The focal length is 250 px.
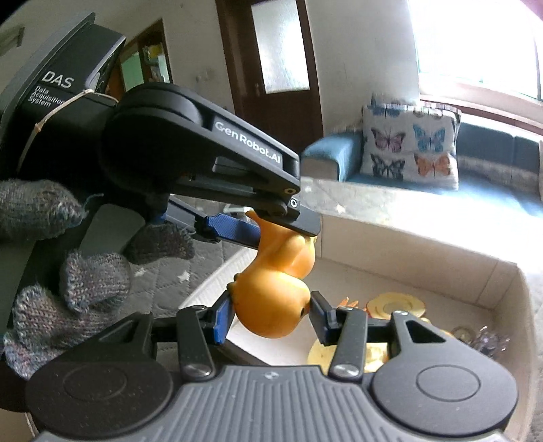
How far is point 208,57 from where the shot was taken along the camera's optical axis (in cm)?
198.5

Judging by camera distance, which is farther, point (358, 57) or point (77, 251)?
point (358, 57)

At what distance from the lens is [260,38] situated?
1908 mm

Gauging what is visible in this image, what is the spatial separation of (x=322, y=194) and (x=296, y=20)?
215.9 cm

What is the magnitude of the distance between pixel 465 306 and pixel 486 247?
148 millimetres

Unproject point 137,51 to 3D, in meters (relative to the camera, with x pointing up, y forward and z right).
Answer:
(2.599, 2.480, -1.895)

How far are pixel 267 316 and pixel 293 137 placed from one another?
228.7 centimetres

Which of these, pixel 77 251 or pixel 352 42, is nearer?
pixel 77 251

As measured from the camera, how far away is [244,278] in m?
0.130

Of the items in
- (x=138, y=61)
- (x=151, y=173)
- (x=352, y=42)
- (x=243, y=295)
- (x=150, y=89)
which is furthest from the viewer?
(x=138, y=61)

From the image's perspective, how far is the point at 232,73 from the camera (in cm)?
199.4

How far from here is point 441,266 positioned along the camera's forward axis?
22.4cm

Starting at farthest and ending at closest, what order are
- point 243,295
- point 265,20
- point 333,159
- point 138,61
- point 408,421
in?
point 138,61 → point 265,20 → point 333,159 → point 243,295 → point 408,421

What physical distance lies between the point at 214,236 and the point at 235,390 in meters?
0.138

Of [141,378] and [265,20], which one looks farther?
[265,20]

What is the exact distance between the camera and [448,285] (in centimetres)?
22.5

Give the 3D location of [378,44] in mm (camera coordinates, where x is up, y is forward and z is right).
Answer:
(1353, 1284, 757)

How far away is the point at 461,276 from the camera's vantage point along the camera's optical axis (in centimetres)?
21.1

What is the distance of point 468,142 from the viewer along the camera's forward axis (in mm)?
1196

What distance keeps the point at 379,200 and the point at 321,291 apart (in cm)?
25.9

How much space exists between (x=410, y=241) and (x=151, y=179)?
243 millimetres

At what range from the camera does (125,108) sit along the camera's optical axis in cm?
6.8

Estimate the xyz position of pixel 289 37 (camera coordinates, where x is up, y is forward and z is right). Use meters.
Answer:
(1.811, 1.784, 0.171)
